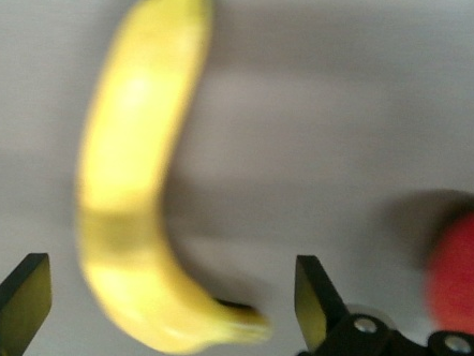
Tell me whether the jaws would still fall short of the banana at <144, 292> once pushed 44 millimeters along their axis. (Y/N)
N
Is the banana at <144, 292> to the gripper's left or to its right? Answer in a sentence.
The banana at <144, 292> lies to the gripper's left.
